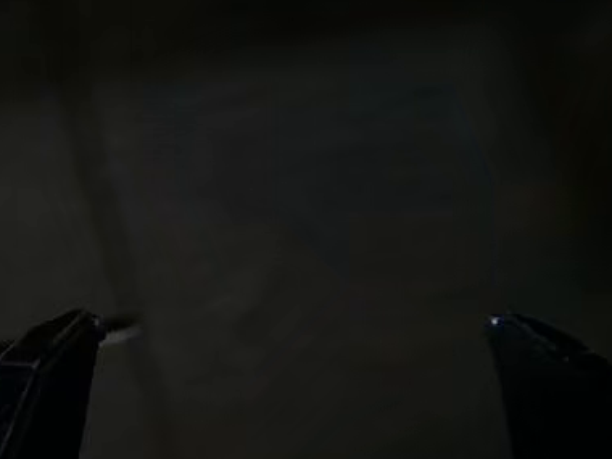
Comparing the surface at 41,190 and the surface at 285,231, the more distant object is the surface at 285,231.
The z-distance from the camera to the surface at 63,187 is 25.9 centimeters.
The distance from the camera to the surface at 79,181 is 26.0 centimeters.
